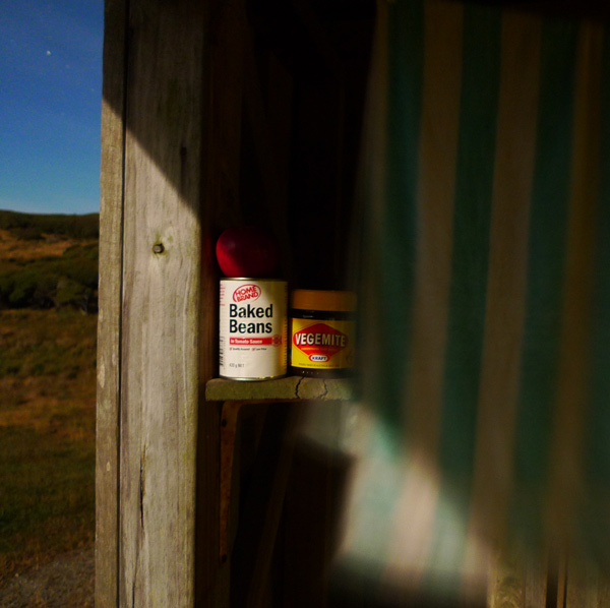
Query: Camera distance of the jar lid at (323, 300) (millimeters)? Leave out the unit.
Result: 794
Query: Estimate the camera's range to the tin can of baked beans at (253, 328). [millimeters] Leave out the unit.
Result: 778
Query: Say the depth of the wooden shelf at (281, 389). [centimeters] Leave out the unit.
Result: 78
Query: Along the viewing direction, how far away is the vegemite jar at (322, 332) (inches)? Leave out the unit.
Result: 31
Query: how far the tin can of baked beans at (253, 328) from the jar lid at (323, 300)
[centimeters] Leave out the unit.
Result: 8
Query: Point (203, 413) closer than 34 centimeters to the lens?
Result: nope
